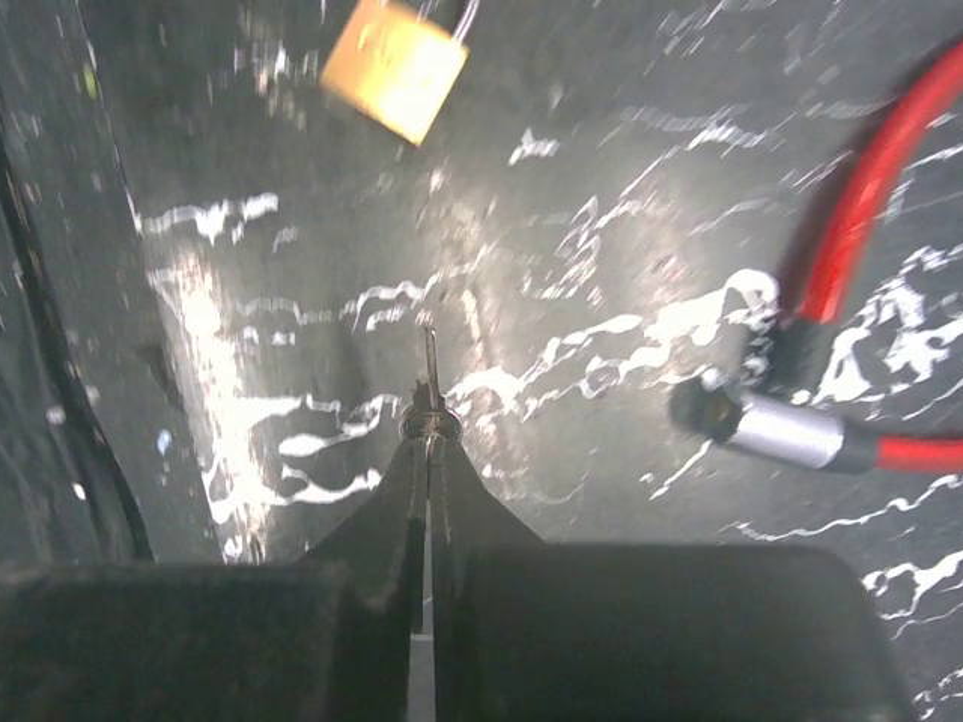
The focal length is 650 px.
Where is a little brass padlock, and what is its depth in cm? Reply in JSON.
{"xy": [397, 60], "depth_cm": 19.8}
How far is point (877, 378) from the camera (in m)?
0.254
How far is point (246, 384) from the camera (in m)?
0.217
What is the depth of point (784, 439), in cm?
22.7
